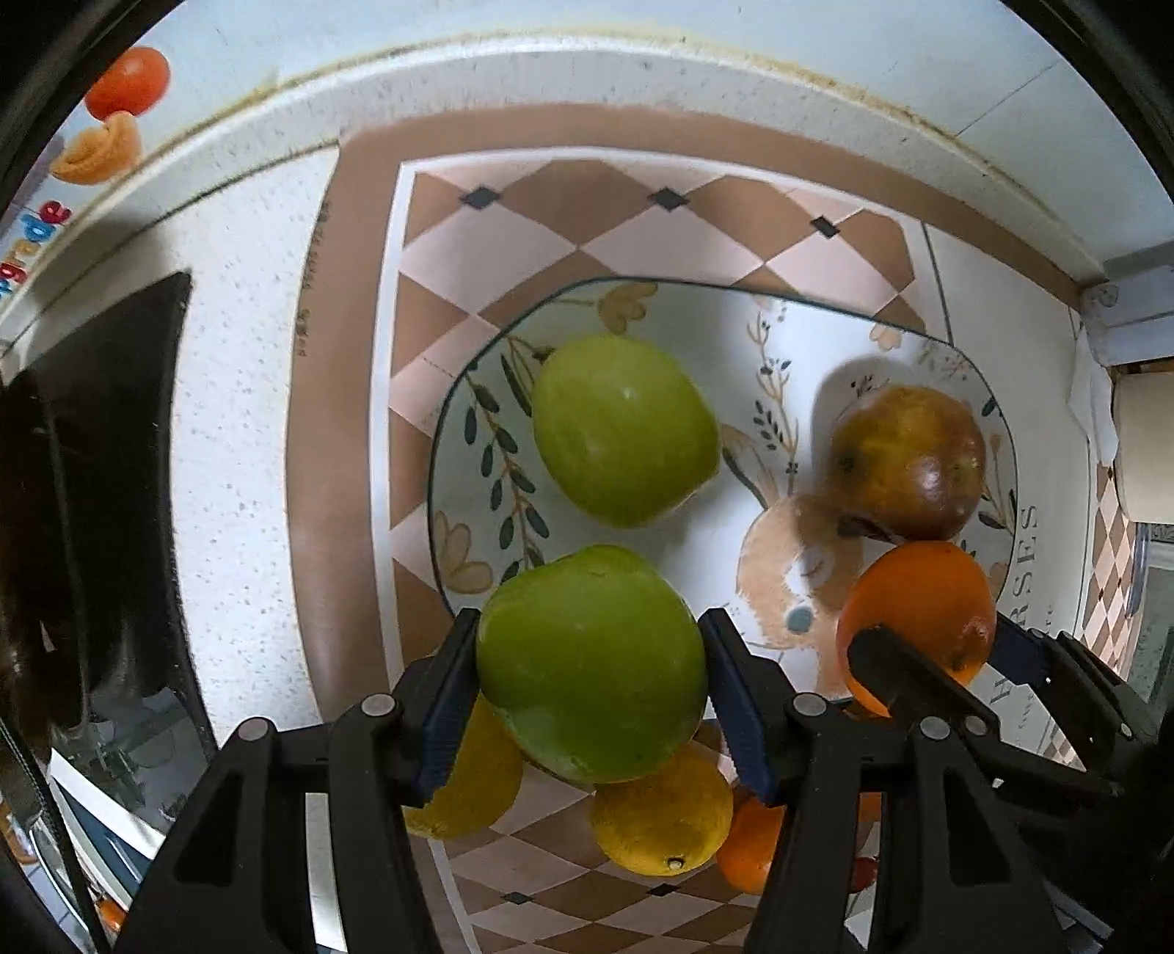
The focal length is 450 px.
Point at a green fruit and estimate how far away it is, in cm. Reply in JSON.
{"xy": [623, 429], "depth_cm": 11.2}
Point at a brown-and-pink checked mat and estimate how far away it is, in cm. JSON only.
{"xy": [513, 243], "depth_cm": 16.3}
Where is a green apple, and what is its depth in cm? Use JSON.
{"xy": [591, 661], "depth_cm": 8.7}
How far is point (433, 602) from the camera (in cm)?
16.7
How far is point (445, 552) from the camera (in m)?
0.140
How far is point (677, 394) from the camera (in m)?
0.114
